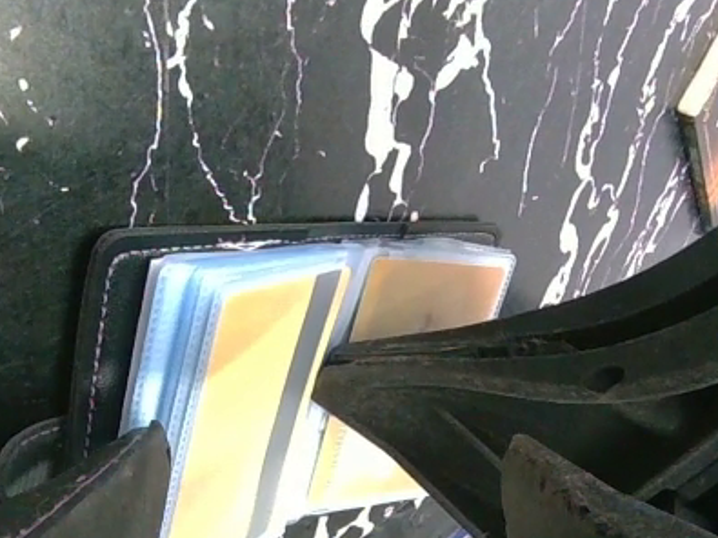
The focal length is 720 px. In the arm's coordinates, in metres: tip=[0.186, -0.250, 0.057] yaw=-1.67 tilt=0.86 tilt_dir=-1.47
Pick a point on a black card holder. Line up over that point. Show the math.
Black card holder: pixel (124, 251)
Going straight down, the gripper lands at: (236, 377)
Error right in the image ≈ -0.015 m
Error up in the image ≈ 0.037 m
Image right, in the arm's axes = (cos(yaw), sin(yaw)) = (cos(-1.67), sin(-1.67)) = (-0.099, -0.995)
Image up, in the arm's axes = (-sin(yaw), cos(yaw)) = (0.995, -0.099)
Move = error right × image right + error up × image up = -0.015 × (-0.099, -0.995) + 0.037 × (0.995, -0.099) = (0.038, 0.011) m
Goal = tip + move = (0.186, -0.250) + (0.038, 0.011) = (0.224, -0.239) m
Length of the move = √(0.038² + 0.011²) = 0.040 m
Already lined up (within 0.02 m)? 0.040 ≥ 0.02, so no
